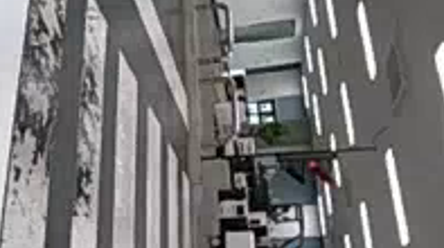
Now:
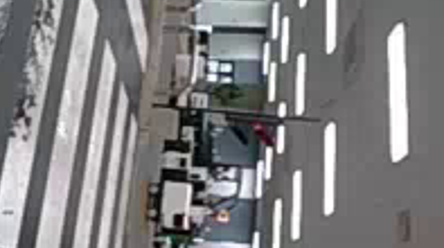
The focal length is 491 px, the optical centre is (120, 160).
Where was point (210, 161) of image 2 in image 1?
[268, 203]
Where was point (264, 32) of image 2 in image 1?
[299, 67]
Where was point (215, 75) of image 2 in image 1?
[256, 116]
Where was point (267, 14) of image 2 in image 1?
[299, 49]
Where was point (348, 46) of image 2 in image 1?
[390, 70]
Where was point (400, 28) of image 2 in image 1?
[443, 47]
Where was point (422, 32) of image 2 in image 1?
out of view
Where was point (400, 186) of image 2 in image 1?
out of view
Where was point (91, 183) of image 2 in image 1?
[153, 247]
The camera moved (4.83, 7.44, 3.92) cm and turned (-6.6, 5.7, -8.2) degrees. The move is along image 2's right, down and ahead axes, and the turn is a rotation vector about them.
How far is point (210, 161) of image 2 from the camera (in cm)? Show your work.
Same point in image 1: (268, 203)
Lens distortion: small
With the camera's turn undone = (268, 203) rotated by (6.6, -5.7, 8.2) degrees = (212, 163)
Parallax in x = 212 - 210 = 2 px, too small to triangulate
Estimated depth ≈ 997.2 cm
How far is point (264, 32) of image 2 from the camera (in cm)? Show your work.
Same point in image 1: (299, 67)
Lens distortion: small
With the camera's turn undone = (299, 67) rotated by (6.6, -5.7, 8.2) degrees = (265, 34)
Parallax in y = 34 - 32 = 2 px, too small to triangulate
Estimated depth ≈ 907.9 cm
